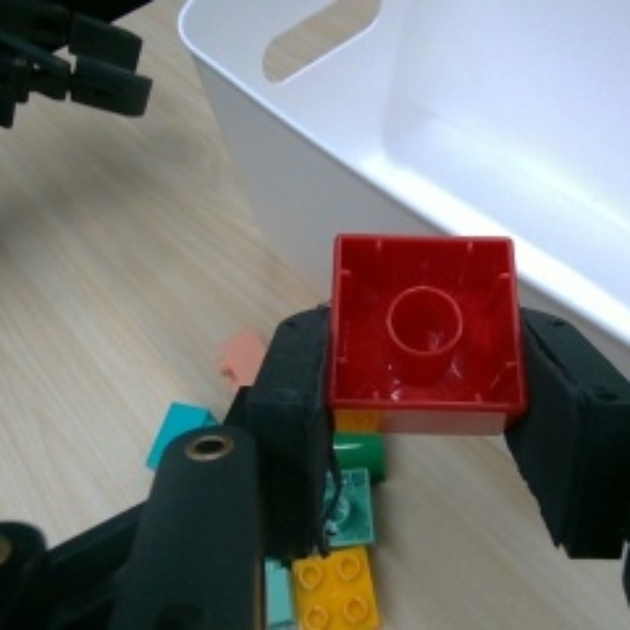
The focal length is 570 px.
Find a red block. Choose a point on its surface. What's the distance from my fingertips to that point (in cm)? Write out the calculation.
Where the fingertips would meet: pixel (414, 347), depth ~ 11.2 cm
Red block: pixel (426, 371), depth ~ 9.6 cm
Forward = object depth - fingertip depth = 9.6 - 11.2 = -1.6 cm
Right of the fingertips ~ 0.1 cm
Down from the fingertips ~ 0.3 cm
Distance = sqrt(forward**2 + right**2 + down**2) = sqrt((-1.6)**2 + 0.1**2 + 0.3**2) = 1.6 cm
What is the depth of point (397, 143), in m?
0.38
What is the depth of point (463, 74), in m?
0.35
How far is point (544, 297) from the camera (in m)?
0.14
